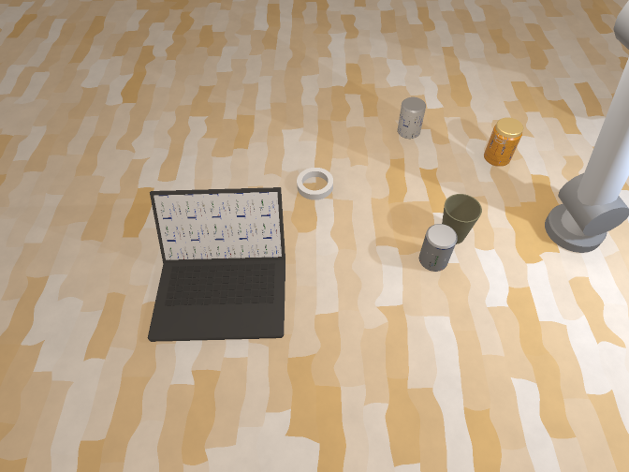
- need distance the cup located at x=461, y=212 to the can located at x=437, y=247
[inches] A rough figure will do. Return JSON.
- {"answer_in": 7}
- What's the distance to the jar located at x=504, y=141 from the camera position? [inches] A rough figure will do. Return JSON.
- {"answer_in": 50}
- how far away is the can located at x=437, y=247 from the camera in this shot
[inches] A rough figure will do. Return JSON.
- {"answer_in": 41}
